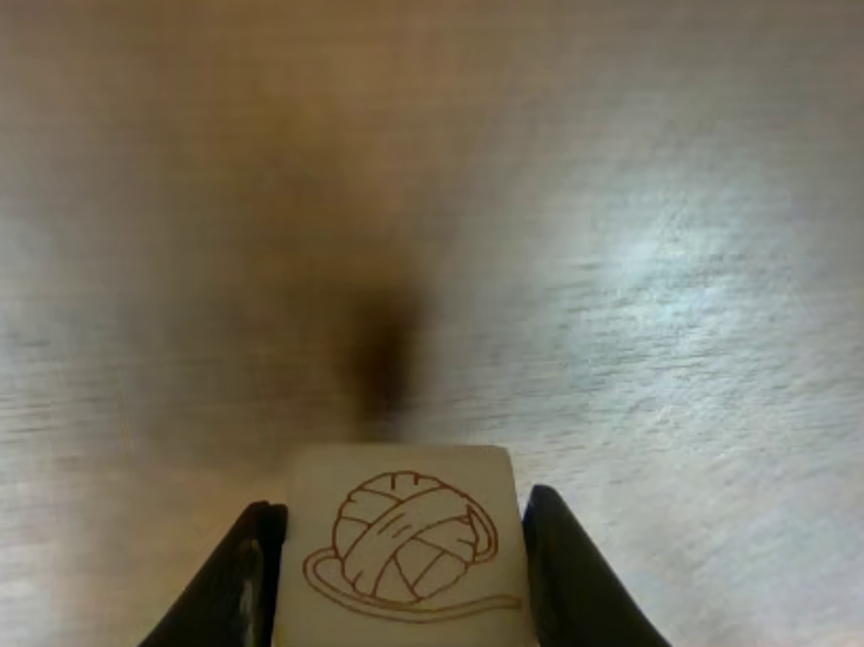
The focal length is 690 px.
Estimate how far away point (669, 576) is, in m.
0.156
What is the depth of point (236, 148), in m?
0.085
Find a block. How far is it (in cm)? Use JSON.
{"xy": [402, 561], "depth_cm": 7.7}
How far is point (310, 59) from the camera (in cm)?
8.0
